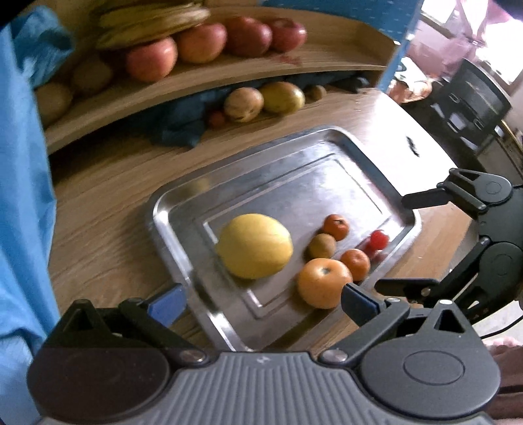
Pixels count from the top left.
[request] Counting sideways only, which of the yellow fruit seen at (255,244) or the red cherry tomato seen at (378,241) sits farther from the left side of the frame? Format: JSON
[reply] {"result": "the red cherry tomato"}
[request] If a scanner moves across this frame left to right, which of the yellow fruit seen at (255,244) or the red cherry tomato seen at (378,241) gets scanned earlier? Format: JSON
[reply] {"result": "the yellow fruit"}
